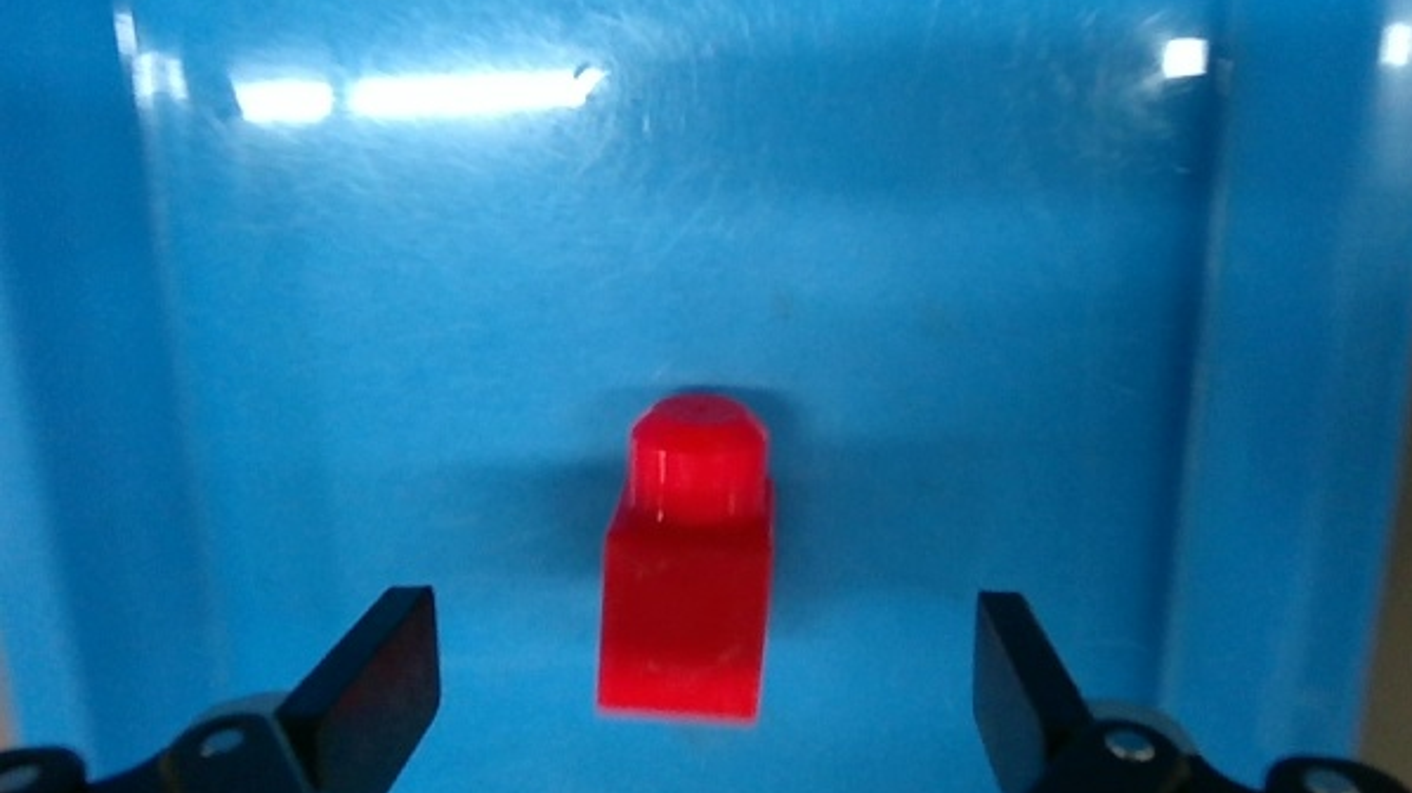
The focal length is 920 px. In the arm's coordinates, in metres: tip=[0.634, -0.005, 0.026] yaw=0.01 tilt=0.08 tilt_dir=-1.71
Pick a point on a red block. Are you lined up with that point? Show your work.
Red block: at (693, 555)
Going straight down, the gripper lands at: (706, 638)
Gap right in the picture ≈ -0.002 m
Gap up in the picture ≈ 0.016 m
Picture right, in the arm's axes = (cos(yaw), sin(yaw)) = (cos(0.01), sin(0.01)) = (1.000, 0.010)
Picture up, in the arm's axes = (-sin(yaw), cos(yaw)) = (-0.010, 1.000)
Move = gap right × picture right + gap up × picture up = -0.002 × (1.000, 0.010) + 0.016 × (-0.010, 1.000) = (-0.002, 0.016) m
Target = tip + move = (0.634, -0.005) + (-0.002, 0.016) = (0.632, 0.011) m
Distance to move = √((-0.002)² + 0.016²) = 0.016 m
Lined up (within 0.02 m)? 0.016 < 0.02, so yes
